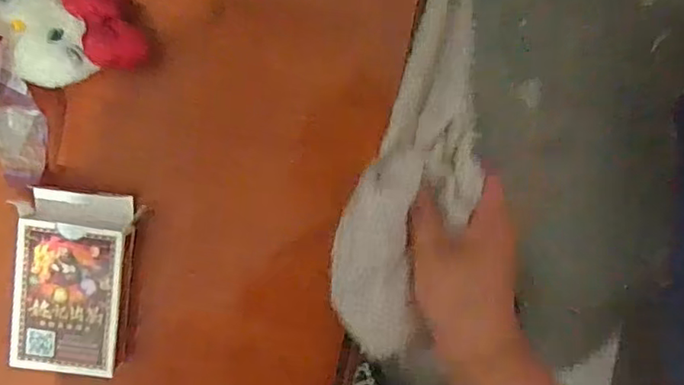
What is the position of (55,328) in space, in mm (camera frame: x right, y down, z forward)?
(-165, 79, 342)

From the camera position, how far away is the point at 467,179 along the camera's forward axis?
1.115ft

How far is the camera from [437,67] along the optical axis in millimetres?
342

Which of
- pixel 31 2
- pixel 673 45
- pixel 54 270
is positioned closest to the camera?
pixel 31 2

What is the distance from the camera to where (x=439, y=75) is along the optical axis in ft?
1.125

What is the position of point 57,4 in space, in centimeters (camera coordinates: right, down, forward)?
(-14.8, -9.8, 30.7)

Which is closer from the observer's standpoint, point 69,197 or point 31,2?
point 31,2

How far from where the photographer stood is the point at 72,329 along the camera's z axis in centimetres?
34.2

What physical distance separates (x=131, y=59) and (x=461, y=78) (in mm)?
186

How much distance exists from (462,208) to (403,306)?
6.6 centimetres

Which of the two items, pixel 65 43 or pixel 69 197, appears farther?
pixel 69 197

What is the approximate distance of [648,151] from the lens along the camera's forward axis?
811 millimetres

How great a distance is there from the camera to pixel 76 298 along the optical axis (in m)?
0.339

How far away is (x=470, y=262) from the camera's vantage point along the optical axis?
0.327 meters

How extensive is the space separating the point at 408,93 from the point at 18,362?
27.5 cm

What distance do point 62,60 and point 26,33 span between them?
0.021 meters

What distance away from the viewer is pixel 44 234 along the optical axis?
334 mm

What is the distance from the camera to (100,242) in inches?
13.07

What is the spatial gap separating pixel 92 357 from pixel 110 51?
17.5 centimetres

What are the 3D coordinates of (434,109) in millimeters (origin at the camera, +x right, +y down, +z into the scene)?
(54, -49, 342)

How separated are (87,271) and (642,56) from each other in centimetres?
75.8

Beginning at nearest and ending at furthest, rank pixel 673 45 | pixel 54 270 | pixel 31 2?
pixel 31 2, pixel 54 270, pixel 673 45

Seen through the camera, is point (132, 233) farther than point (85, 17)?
Yes
